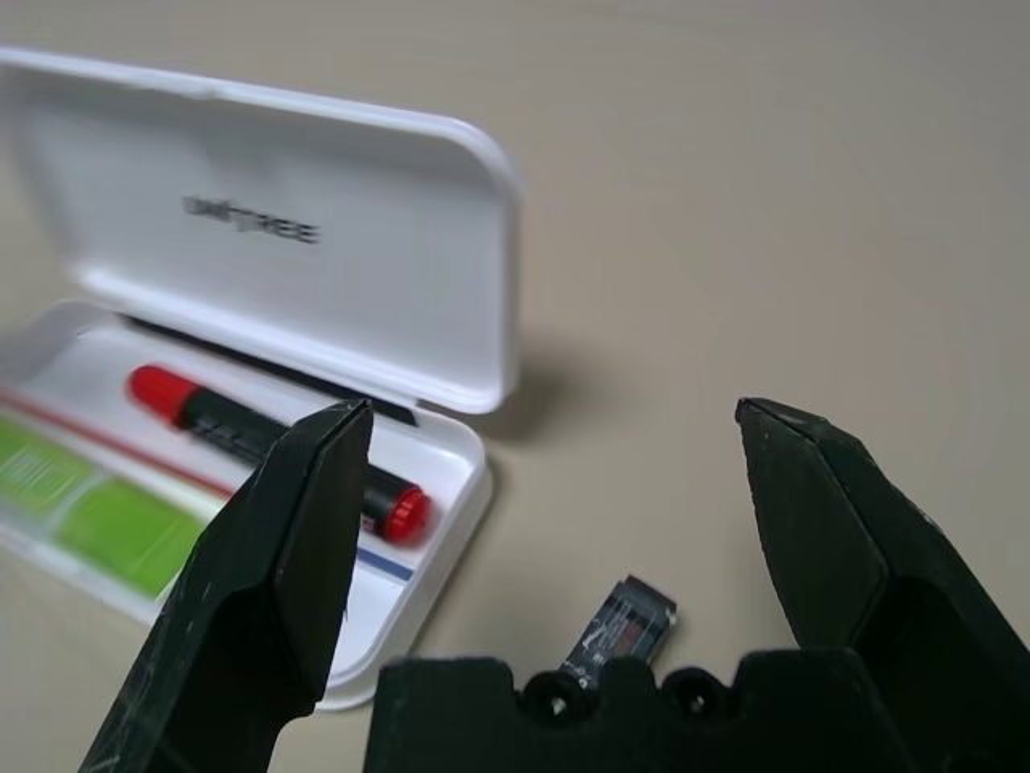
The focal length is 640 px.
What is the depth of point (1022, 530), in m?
0.18
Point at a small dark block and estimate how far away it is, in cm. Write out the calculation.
Position in the image: (620, 630)
Opposite edges: (593, 619), (651, 659)
Size in pixels = √((651 - 593)² + (659 - 619)²) = 70 px
Actual size ≈ 1.6 cm
Depth = focal length × actual size / size in pixels = 640 × 1.6 / 70 = 14.6 cm
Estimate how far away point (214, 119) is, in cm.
17.6
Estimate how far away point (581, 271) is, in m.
0.26
